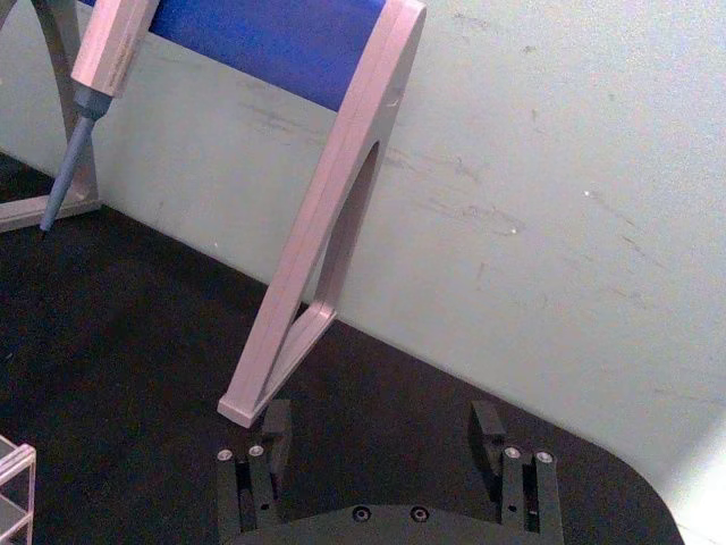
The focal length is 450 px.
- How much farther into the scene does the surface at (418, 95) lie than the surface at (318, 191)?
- 10.4 centimetres
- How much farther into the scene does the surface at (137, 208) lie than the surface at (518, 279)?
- 8.8 centimetres
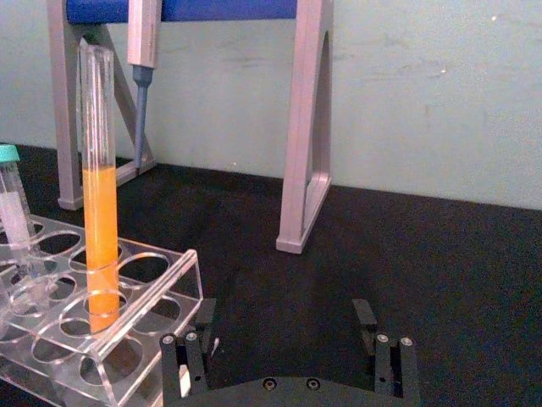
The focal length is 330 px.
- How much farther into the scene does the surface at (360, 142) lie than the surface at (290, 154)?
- 13.3 centimetres
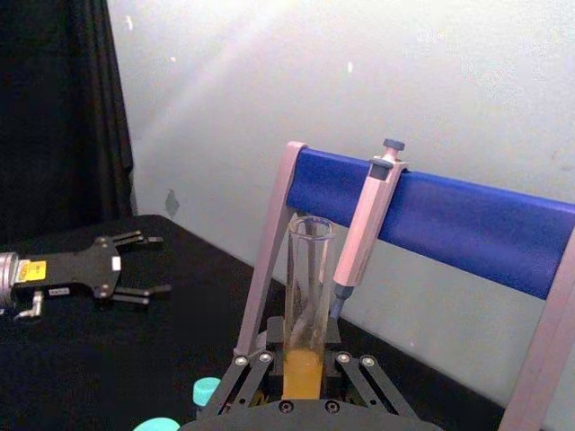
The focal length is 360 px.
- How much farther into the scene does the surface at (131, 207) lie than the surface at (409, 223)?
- 71.5 centimetres
